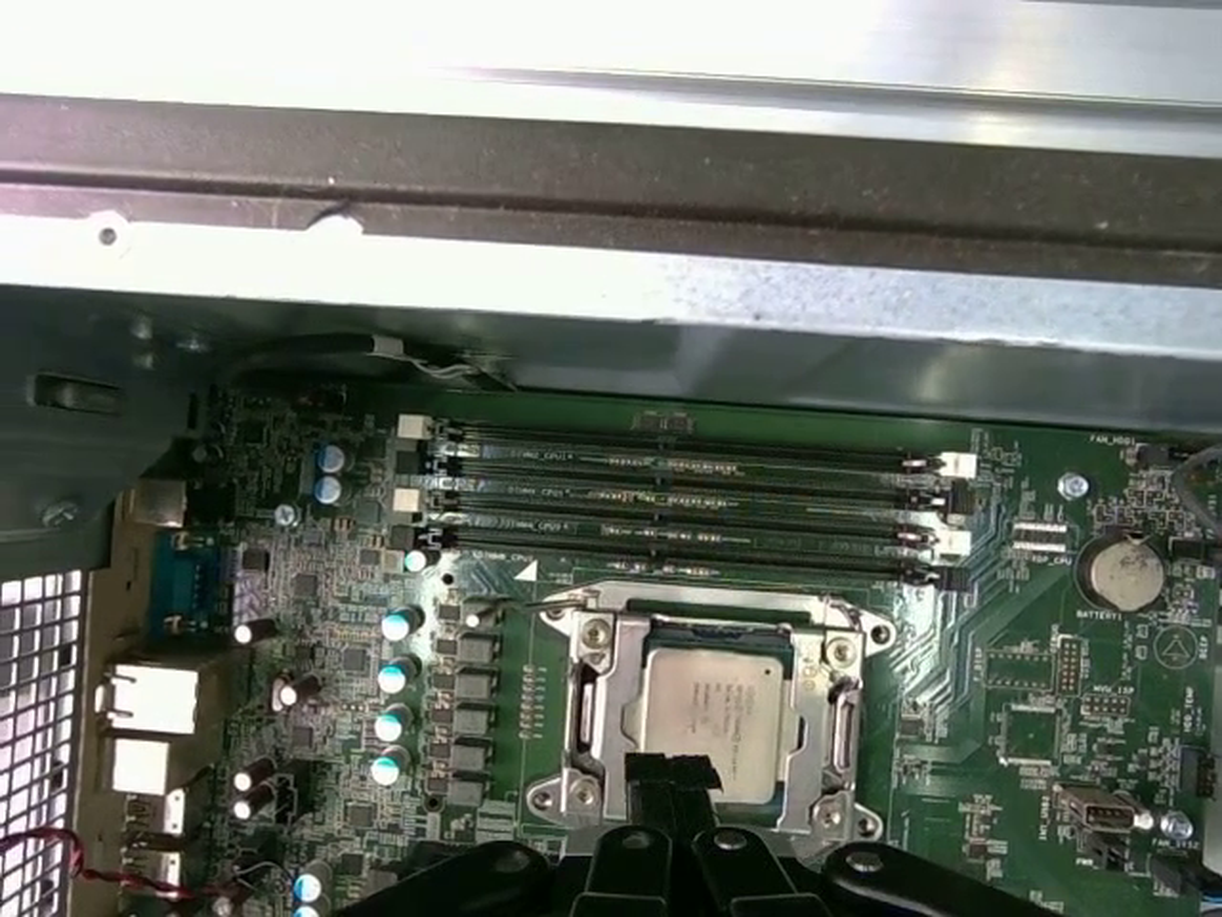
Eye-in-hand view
Q1. I need the actual distance from the cpu cover at x=589, y=709 to the coin battery at x=1121, y=566, not the on-screen one. [centimeters] Digits only.
A1. 15.4

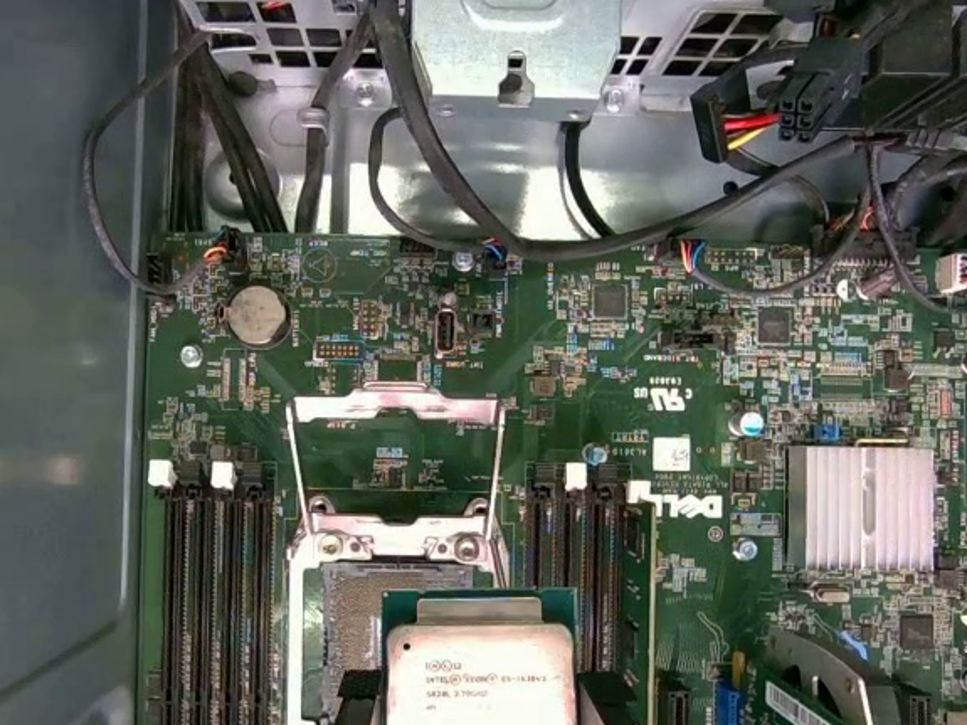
Q2. I need the actual distance from the cpu cover at x=392, y=399 to the finned heatsink at x=858, y=503, not the on-screen one. [centimeters] Digits only.
A2. 16.0

